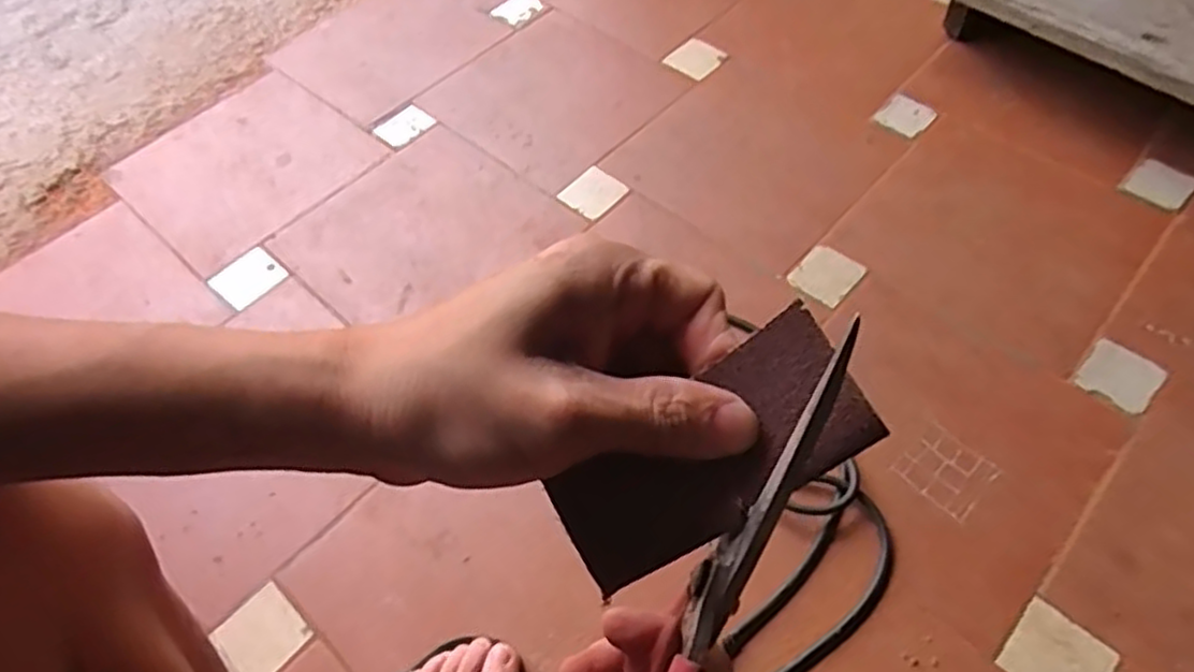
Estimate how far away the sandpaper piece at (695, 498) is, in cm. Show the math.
Endpoints: (579, 553), (849, 376)
Physical span ≈ 9.8 cm
Span in pixels = sqrt((849 - 579)^2 + (553 - 376)^2) = 323 px
Focal length ≈ 750 px
Depth = focal length * physical span / span in pixels = 750 * 9.8 / 323 = 22.8 cm
